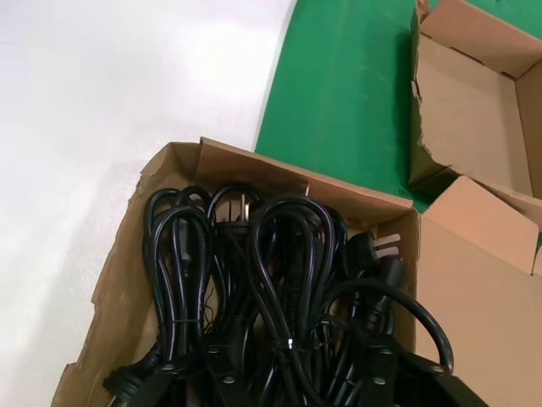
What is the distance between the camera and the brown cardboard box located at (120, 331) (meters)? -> about 0.211 meters
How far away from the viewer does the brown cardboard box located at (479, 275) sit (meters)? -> about 0.298 meters
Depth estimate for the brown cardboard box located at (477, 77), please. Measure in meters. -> about 0.448 meters
